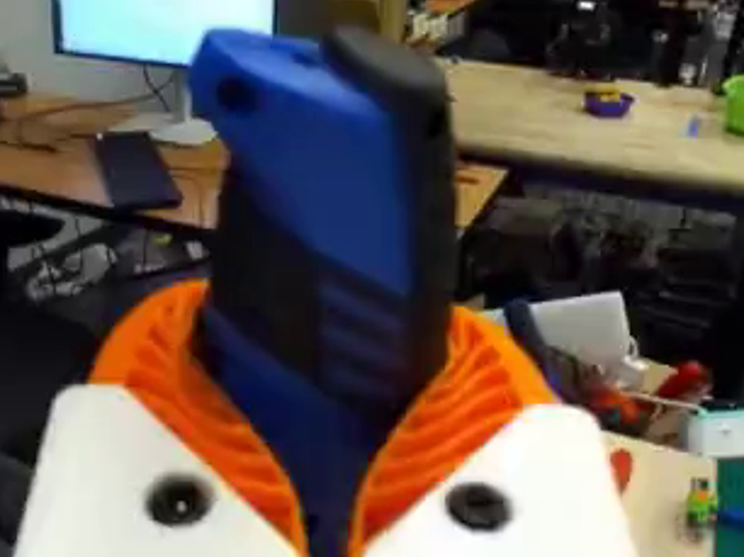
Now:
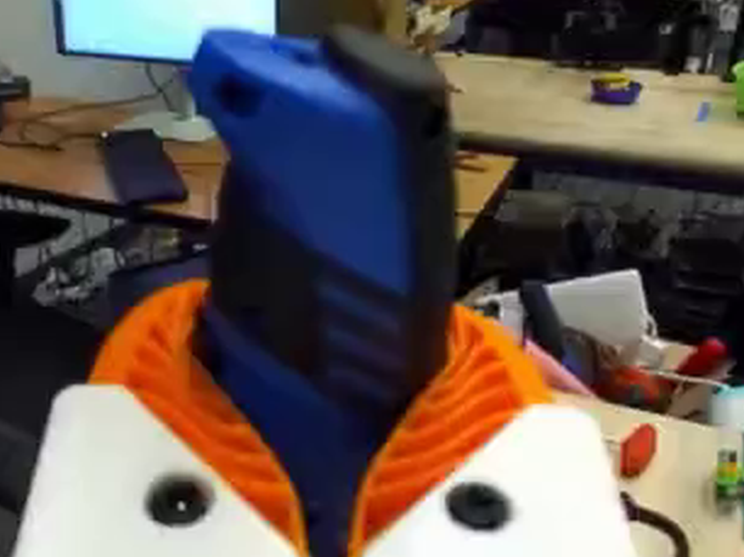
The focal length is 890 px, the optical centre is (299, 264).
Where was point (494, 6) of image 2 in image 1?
[492, 8]
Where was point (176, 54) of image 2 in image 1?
[172, 57]
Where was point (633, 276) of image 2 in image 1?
[615, 298]
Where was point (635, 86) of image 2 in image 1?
[627, 98]
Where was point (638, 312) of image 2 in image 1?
[620, 333]
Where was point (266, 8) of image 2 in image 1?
[264, 12]
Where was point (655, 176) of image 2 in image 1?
[643, 190]
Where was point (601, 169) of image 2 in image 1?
[591, 181]
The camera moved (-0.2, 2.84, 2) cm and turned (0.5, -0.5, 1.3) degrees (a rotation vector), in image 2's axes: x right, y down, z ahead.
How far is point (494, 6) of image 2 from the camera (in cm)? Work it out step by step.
Same point in image 1: (492, 8)
Lens distortion: small
Without the rotation = (492, 8) rotated by (-0.5, 0.5, -1.3) degrees = (494, 12)
Shift in y = 12 - 6 = 6 px, too small to triangulate
Depth ≈ 468.5 cm
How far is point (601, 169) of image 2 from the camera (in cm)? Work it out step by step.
Same point in image 1: (591, 181)
Lens distortion: small
Without the rotation = (591, 181) rotated by (-0.5, 0.5, -1.3) degrees = (598, 182)
Shift in y = 182 - 169 = 13 px
Pixels from centre = 182 - 264 = -82 px
Depth = (focal length * move down - pixels from centre * move ahead) / shift = (890 * 2.84 - (-82) * 2) / 13 = (2527.6 - (-164)) / 13 = 2691.6 / 13 = 207.0 cm
